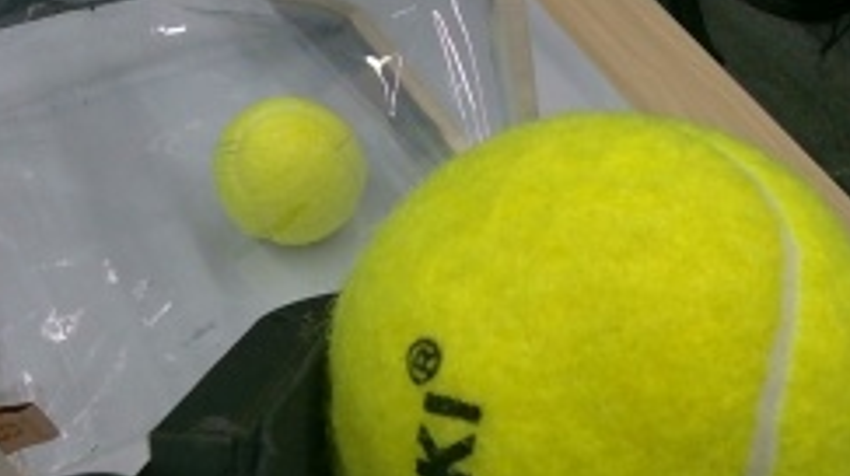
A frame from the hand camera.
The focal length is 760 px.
Toward the tennis ball at (292, 159) in the image: is the small brown tag at (19, 425) moved up or down?
up
Given that the small brown tag at (19, 425) won't move, must the tennis ball at (292, 159) go left or right to reach it?
left
Does the tennis ball at (292, 159) exceed the width that fits between gripper fingers opened to 140 millimeters? Answer yes or no.
No
